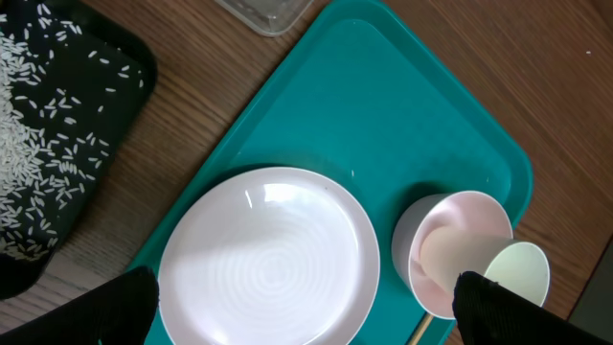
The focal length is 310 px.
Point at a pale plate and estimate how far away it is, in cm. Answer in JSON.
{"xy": [269, 268], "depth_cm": 27.0}
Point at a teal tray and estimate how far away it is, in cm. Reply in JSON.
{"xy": [362, 115], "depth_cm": 29.2}
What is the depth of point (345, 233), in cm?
28.4
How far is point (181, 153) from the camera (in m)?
0.250
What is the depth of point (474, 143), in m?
0.333
